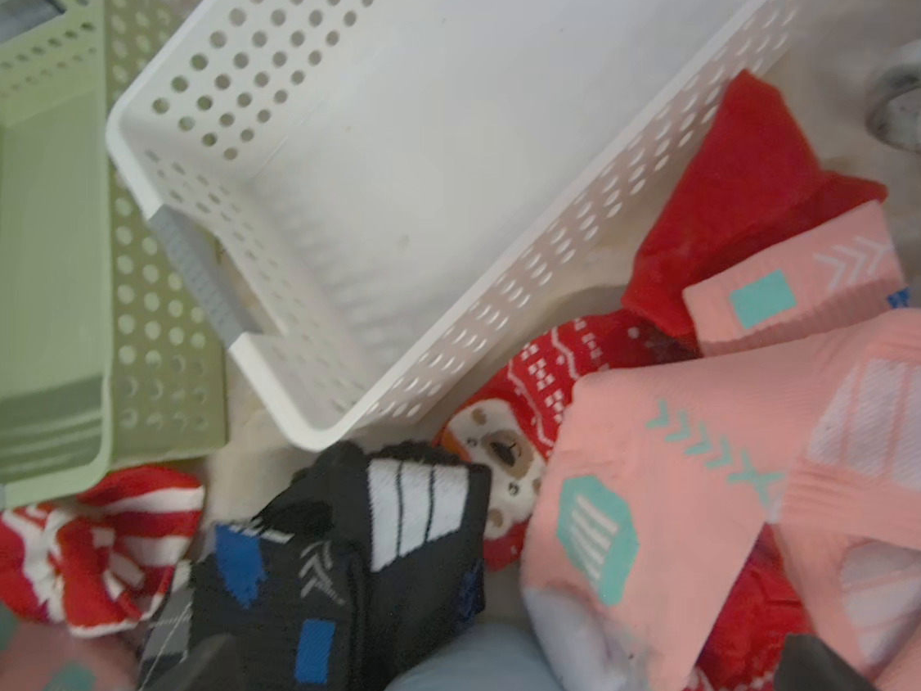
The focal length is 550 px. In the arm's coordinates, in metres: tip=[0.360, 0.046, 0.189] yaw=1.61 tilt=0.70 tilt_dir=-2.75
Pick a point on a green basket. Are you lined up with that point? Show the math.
Green basket: pixel (24, 359)
Going straight down, the gripper lands at: (610, 532)
Gap right in the picture ~ -0.400 m
Gap up in the picture ~ 0.086 m
Picture right, in the arm's axes = (cos(yaw), sin(yaw)) = (cos(1.61), sin(1.61)) = (-0.039, 0.999)
Picture up, in the arm's axes = (-sin(yaw), cos(yaw)) = (-0.999, -0.039)
Move = gap right * picture right + gap up * picture up = -0.400 * (-0.039, 0.999) + 0.086 * (-0.999, -0.039) = (-0.070, -0.403) m
New position = tip + move = (0.360, 0.046) + (-0.070, -0.403) = (0.290, -0.357) m
Length of the move = sqrt((-0.070)**2 + (-0.403)**2) = 0.409 m
Lined up (within 0.02 m)? 0.409 >= 0.02, so no
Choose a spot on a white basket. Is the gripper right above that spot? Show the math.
White basket: pixel (471, 42)
Going straight down, the gripper lands at: (610, 532)
Gap right in the picture ~ -0.076 m
Gap up in the picture ~ 0.246 m
Picture right, in the arm's axes = (cos(yaw), sin(yaw)) = (cos(1.61), sin(1.61)) = (-0.039, 0.999)
Picture up, in the arm's axes = (-sin(yaw), cos(yaw)) = (-0.999, -0.039)
Move = gap right * picture right + gap up * picture up = -0.076 * (-0.039, 0.999) + 0.246 * (-0.999, -0.039) = (-0.243, -0.086) m
New position = tip + move = (0.360, 0.046) + (-0.243, -0.086) = (0.117, -0.040) m
Length of the move = sqrt((-0.243)**2 + (-0.086)**2) = 0.258 m
Lined up (within 0.02 m)? 0.258 >= 0.02, so no
